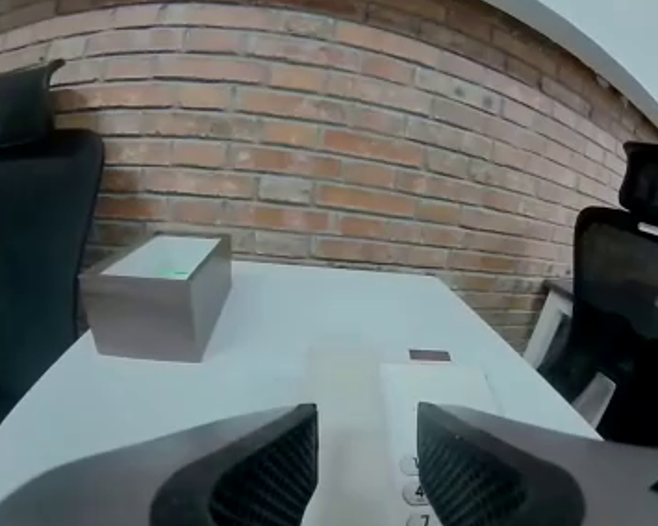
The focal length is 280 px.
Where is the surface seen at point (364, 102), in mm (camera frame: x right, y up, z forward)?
(69, 345, 548)

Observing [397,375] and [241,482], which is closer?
[241,482]

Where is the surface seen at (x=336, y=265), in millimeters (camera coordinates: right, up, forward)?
(17, -7, 662)

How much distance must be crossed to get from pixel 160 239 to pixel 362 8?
610 mm

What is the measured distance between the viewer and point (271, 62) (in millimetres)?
503

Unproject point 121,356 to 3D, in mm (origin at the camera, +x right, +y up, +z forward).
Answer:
(-240, -105, 280)

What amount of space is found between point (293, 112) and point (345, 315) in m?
0.423

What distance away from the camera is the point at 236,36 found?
477 millimetres

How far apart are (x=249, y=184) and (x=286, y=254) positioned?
0.175 metres

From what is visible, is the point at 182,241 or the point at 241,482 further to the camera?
the point at 182,241

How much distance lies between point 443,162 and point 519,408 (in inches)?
21.41

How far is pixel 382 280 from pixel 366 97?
1.315ft

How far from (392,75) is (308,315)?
0.529 m

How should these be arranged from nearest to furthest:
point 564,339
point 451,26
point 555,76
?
point 451,26, point 555,76, point 564,339

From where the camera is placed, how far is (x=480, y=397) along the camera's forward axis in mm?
199

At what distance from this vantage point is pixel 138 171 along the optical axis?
0.542 m

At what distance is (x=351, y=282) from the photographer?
22.25 inches

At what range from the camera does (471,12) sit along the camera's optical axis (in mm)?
483

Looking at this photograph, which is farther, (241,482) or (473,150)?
(473,150)

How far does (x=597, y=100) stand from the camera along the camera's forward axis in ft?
1.884

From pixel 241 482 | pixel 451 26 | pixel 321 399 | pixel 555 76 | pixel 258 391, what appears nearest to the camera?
pixel 241 482

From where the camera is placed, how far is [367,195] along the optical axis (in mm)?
615

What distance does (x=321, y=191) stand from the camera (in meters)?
0.602
